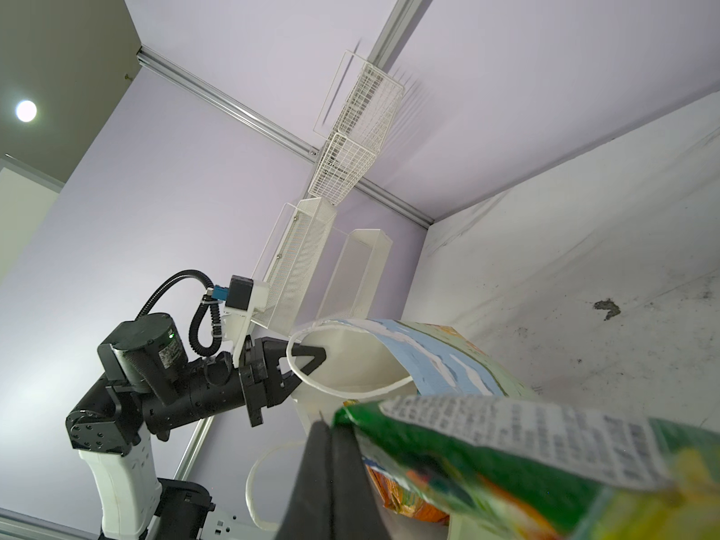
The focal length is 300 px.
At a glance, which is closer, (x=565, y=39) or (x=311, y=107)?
(x=565, y=39)

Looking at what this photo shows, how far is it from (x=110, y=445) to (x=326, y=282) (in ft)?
2.008

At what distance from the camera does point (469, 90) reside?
0.564m

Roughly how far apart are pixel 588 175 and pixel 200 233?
835 mm

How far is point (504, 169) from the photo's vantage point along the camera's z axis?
710 mm

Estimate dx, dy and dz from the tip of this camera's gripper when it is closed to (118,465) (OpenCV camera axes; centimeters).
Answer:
(-27.1, 16.5, 23.5)

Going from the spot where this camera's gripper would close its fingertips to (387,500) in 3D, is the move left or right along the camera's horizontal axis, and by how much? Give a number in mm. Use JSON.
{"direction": "right", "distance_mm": 38}

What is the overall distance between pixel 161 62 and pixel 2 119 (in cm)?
161.0

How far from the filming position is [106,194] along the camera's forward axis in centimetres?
69.2

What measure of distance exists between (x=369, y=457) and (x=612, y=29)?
577mm

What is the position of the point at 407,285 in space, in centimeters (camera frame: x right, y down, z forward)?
(13.9, 4.1, 95.0)

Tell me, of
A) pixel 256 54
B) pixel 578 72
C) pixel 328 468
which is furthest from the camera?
pixel 256 54

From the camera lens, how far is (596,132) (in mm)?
558

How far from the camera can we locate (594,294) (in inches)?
17.83

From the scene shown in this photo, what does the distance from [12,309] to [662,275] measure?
115.1 centimetres

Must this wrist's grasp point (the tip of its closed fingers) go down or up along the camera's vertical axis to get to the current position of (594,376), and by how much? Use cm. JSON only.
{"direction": "down", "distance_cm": 7.5}

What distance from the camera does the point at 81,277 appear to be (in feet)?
2.151

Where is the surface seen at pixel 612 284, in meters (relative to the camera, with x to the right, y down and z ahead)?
(0.329, 0.017, 0.438)

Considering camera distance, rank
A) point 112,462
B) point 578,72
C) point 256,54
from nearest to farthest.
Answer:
point 112,462 < point 578,72 < point 256,54

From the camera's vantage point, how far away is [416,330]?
39.4 cm

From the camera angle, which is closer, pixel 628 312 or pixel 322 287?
pixel 628 312

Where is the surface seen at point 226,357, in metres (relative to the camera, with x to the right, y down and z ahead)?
(-0.154, 0.094, 0.334)

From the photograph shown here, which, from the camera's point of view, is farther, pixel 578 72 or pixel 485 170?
pixel 485 170

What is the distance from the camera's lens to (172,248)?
28.96 inches

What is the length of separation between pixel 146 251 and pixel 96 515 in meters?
0.561

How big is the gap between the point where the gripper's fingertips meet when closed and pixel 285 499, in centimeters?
88.7

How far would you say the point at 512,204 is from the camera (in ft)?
2.224
